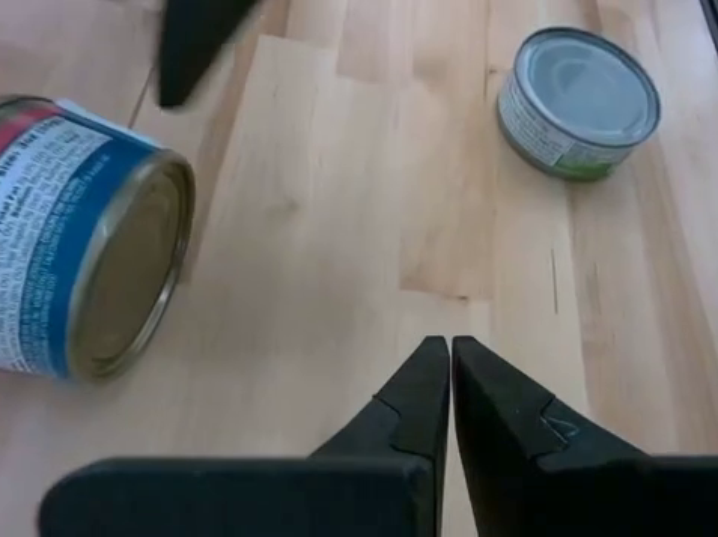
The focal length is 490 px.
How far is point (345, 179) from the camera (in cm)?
24.1
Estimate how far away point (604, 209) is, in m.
0.270
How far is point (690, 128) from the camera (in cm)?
31.8
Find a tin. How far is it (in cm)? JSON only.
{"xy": [59, 196], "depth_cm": 12.2}
